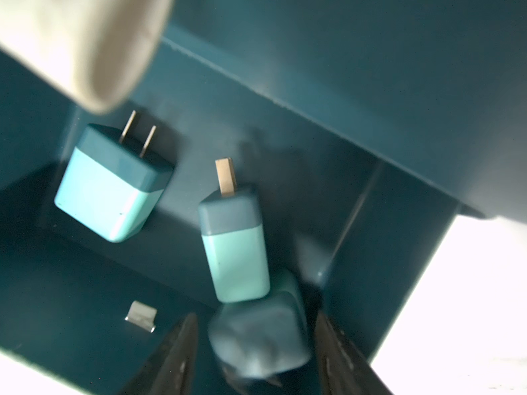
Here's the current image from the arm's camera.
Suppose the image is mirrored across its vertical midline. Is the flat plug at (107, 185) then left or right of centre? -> Right
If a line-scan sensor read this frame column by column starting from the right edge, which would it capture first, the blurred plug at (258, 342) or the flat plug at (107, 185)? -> The blurred plug
